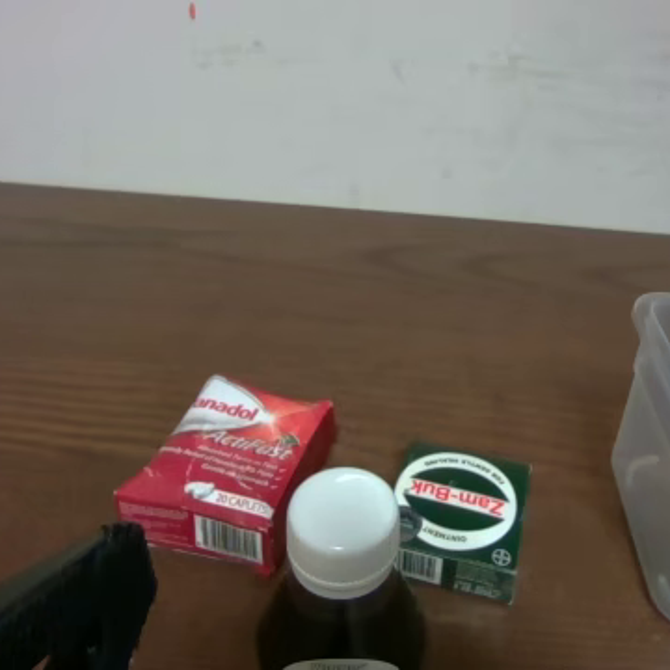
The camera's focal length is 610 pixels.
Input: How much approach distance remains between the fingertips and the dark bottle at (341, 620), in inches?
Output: about 1.7 inches
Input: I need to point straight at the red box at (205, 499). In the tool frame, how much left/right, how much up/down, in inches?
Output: 3.6 inches to the left; 4.0 inches down
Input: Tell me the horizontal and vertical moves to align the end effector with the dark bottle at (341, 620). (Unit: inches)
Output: 0.8 inches to the left; 2.7 inches down
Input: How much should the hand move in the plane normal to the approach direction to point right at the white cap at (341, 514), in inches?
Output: 0.8 inches to the left; 1.6 inches down
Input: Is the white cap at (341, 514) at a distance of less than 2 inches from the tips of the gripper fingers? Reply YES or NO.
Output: NO
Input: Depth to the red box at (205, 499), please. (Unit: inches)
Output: about 10.0 inches
